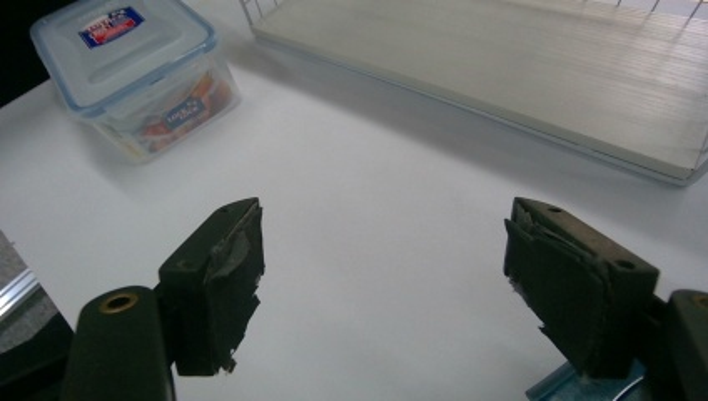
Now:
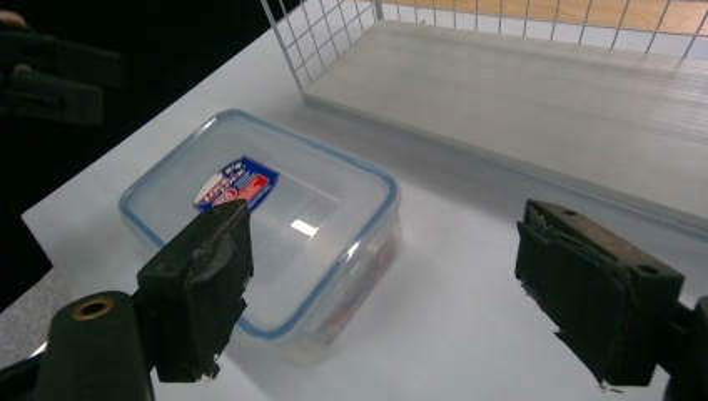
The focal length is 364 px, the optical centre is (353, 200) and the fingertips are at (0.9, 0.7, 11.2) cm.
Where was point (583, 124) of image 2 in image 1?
[546, 68]
